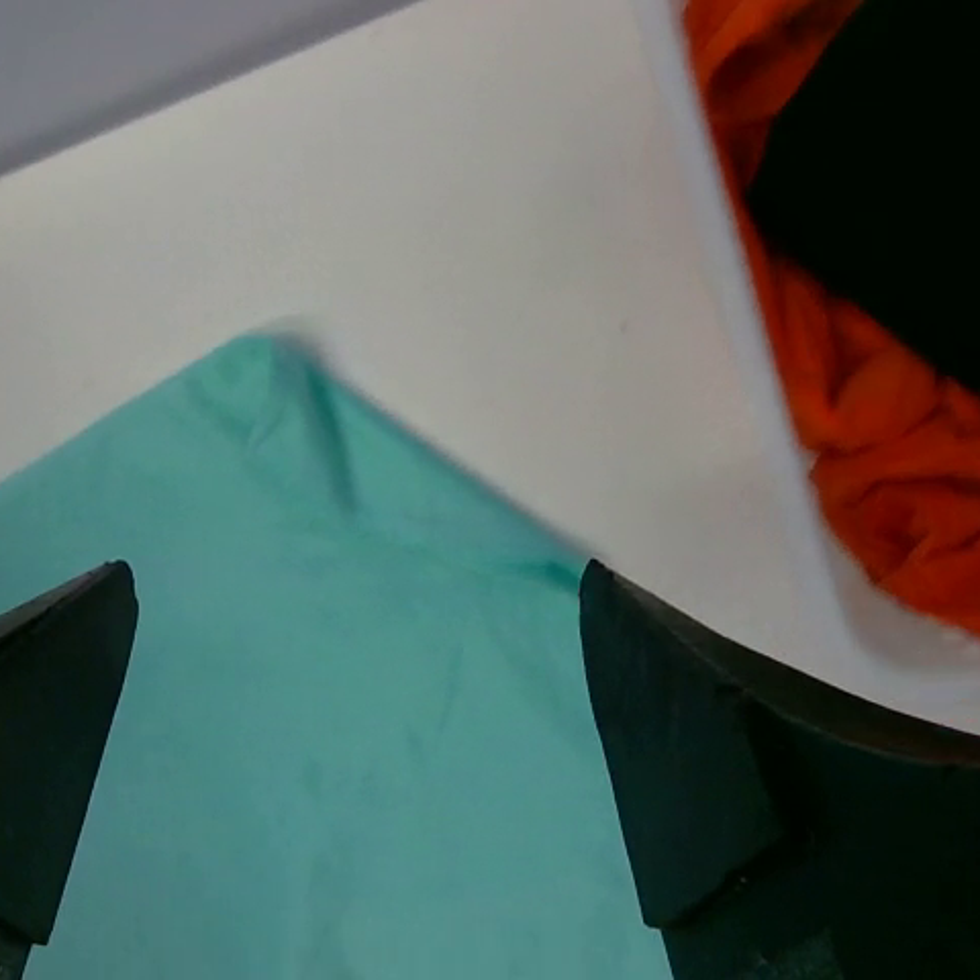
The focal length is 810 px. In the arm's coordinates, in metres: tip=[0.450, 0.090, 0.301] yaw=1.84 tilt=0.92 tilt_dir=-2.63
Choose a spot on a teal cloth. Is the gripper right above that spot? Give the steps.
Teal cloth: at (354, 787)
Where the gripper would land: (542, 527)
Gap right in the image ≈ -0.105 m
Gap up in the image ≈ -0.147 m
Image right, in the arm's axes = (cos(yaw), sin(yaw)) = (cos(1.84), sin(1.84)) = (-0.266, 0.964)
Image up, in the arm's axes = (-sin(yaw), cos(yaw)) = (-0.964, -0.266)
Move = gap right × image right + gap up × image up = -0.105 × (-0.266, 0.964) + (-0.147) × (-0.964, -0.266) = (0.170, -0.062) m
Target = tip + move = (0.450, 0.090) + (0.170, -0.062) = (0.620, 0.028) m
Length of the move = √(0.170² + (-0.062)²) = 0.181 m
Lined up (within 0.02 m)? 0.181 ≥ 0.02, so no
